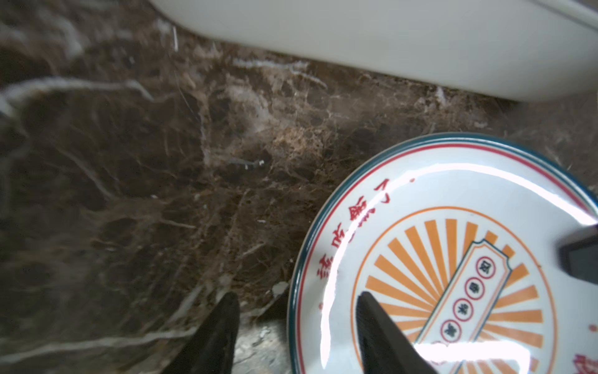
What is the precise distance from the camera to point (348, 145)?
0.467 feet

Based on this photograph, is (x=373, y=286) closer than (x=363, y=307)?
No

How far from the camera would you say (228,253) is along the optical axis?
11.7cm

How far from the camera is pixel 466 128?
0.569 ft

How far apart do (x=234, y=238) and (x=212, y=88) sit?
0.082 m

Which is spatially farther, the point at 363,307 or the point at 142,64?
the point at 142,64

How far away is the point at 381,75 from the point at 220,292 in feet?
0.563

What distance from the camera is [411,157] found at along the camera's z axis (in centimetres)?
11.6

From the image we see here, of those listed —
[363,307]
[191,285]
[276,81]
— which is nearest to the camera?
[363,307]

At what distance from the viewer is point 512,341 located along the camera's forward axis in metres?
0.122

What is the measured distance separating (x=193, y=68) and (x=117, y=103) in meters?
0.042

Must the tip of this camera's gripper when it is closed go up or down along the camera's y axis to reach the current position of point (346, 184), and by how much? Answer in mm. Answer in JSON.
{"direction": "up", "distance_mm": 52}

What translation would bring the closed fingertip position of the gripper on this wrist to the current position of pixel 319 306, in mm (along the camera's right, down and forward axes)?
(13, 8, 15)

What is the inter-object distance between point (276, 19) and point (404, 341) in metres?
0.130

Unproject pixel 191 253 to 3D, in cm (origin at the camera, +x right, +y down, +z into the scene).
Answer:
(-5.6, 3.3, 11.2)

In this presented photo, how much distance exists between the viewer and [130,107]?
11.0cm

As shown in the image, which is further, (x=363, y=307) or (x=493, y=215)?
(x=493, y=215)

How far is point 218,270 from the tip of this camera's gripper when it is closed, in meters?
0.048

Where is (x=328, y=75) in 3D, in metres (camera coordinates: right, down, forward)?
(0.022, -0.071, 0.143)

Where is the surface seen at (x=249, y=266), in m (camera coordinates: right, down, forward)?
(-0.027, 0.042, 0.120)

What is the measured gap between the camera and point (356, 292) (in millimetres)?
115

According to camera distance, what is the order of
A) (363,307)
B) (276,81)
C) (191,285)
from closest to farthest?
(363,307), (191,285), (276,81)

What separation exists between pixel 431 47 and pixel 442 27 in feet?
0.050

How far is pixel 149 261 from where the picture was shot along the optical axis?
0.350ft

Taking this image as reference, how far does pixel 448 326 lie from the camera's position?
0.119m

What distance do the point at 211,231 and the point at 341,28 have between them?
11.8 cm

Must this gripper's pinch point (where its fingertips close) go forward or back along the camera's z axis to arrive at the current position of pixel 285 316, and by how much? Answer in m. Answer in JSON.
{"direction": "forward", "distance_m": 0.029}
